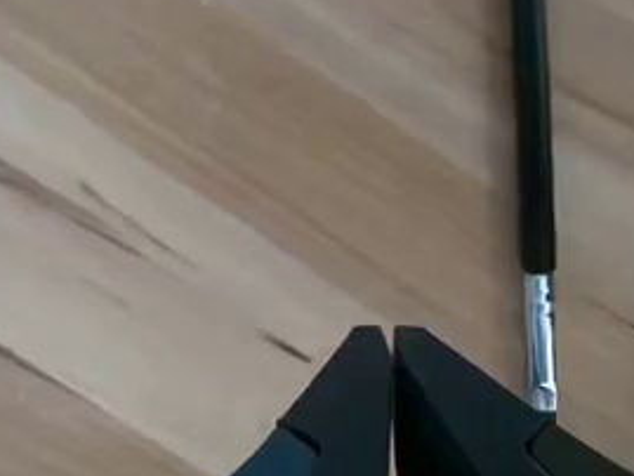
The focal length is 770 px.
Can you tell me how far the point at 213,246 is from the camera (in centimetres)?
15.0

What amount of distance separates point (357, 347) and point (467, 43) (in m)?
0.062

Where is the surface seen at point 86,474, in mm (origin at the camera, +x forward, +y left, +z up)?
(175, 52, -54)

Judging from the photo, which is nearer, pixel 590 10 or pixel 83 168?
pixel 590 10

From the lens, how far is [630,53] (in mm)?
127

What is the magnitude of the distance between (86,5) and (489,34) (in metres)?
0.071

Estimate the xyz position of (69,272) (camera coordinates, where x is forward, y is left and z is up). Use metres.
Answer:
(0.155, 0.050, -0.007)

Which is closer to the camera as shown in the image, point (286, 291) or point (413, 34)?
point (413, 34)

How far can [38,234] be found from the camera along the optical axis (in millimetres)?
153

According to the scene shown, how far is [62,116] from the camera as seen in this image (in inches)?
5.63

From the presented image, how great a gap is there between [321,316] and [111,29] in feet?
0.220

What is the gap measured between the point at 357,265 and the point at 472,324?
0.084ft

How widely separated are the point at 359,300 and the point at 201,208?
0.117ft

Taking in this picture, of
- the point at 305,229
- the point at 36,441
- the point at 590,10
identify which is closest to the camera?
the point at 590,10

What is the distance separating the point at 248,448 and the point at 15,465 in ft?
0.182

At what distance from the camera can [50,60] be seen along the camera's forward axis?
0.139m

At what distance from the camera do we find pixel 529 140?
0.436 feet

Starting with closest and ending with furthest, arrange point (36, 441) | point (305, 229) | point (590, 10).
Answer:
point (590, 10)
point (305, 229)
point (36, 441)

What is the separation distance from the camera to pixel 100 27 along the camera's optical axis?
0.136 meters

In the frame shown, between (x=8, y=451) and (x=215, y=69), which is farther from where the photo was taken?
(x=8, y=451)

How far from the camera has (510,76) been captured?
0.430 feet

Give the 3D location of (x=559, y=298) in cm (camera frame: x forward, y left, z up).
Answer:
(14.5, -4.6, -1.1)

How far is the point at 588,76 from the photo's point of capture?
129mm
